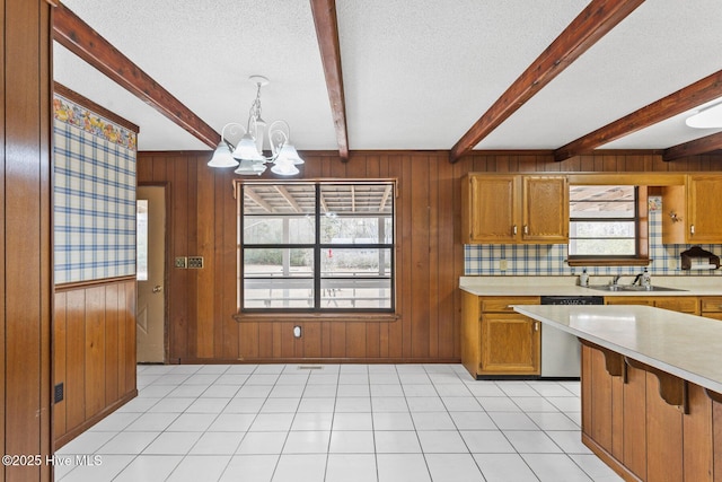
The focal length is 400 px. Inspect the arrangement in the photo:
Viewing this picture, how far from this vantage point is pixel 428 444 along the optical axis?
2.58m

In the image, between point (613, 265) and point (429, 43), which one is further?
point (613, 265)

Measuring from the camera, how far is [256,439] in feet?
8.68

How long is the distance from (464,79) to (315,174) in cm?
222

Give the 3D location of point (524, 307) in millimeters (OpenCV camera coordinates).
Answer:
(1127, 460, 2738)

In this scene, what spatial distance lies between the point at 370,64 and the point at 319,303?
284cm

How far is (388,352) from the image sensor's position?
4.36 metres

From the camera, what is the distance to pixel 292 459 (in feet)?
7.88

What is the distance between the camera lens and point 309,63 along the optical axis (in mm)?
2283

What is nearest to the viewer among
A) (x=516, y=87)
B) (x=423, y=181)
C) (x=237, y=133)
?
(x=516, y=87)

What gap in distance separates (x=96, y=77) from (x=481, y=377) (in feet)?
12.8

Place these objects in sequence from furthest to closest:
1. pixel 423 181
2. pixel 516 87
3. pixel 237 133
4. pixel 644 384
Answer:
pixel 423 181 > pixel 237 133 > pixel 516 87 > pixel 644 384

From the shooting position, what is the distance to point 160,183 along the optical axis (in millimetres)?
4328

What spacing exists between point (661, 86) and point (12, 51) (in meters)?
3.36

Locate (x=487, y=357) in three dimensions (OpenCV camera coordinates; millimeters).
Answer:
(1214, 1112, 3789)

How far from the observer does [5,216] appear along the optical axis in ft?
3.60

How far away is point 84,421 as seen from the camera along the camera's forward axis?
282 centimetres

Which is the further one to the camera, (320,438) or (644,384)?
(320,438)

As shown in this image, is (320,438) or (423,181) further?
(423,181)

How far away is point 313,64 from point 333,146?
1.87 metres

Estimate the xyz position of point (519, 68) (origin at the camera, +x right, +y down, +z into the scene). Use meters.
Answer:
(0.94, -1.02, 2.34)

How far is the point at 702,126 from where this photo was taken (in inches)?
110

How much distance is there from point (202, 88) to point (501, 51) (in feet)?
6.23
